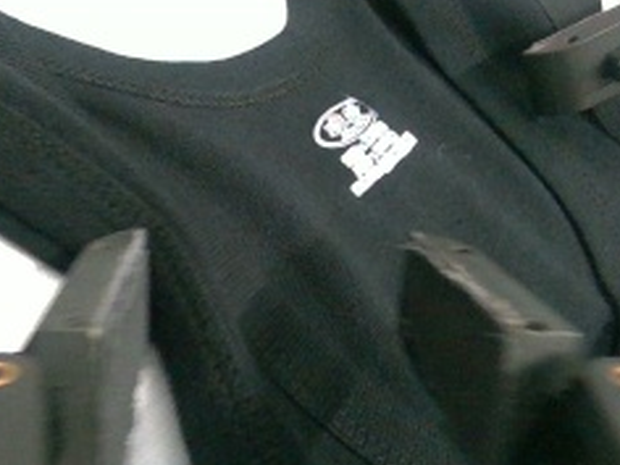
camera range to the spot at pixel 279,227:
13 centimetres
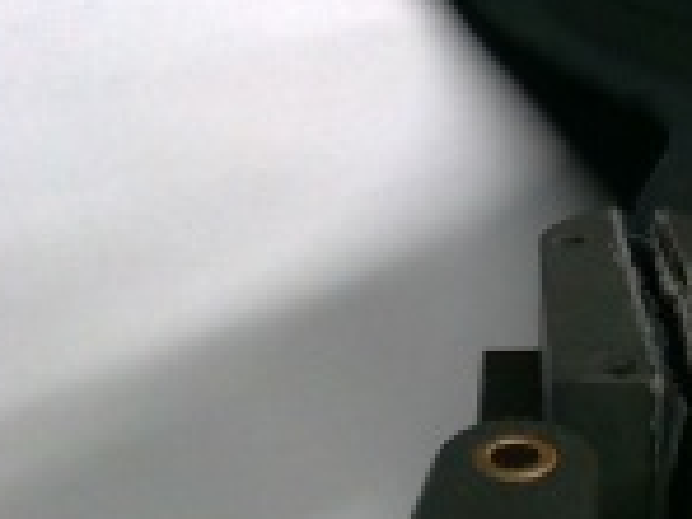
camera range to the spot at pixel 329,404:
18 centimetres
